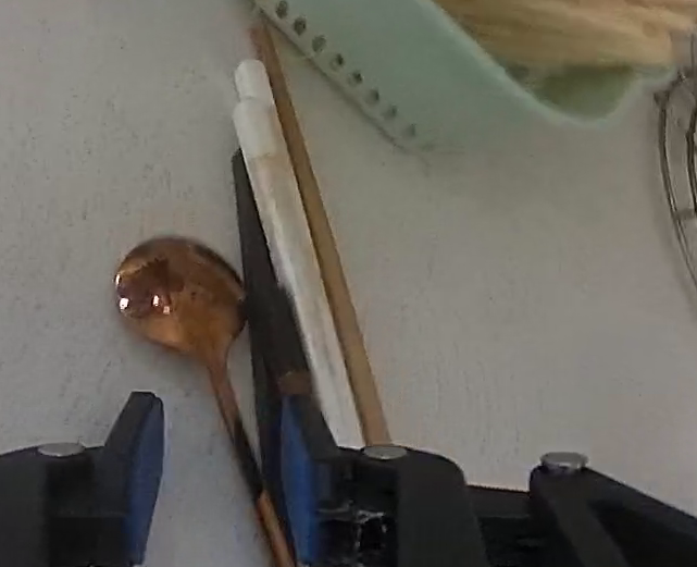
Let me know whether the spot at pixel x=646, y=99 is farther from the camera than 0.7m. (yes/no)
No
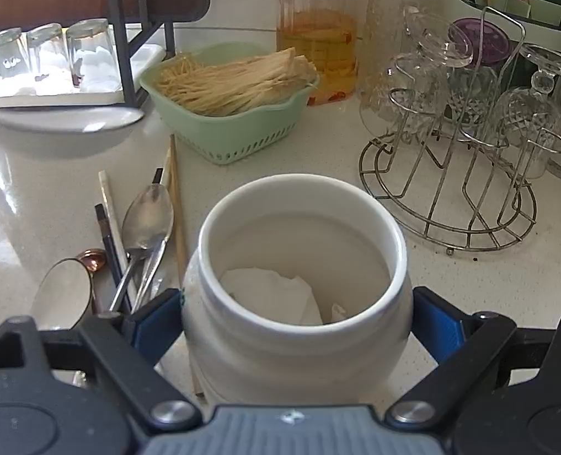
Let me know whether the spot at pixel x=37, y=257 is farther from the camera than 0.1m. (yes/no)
Yes
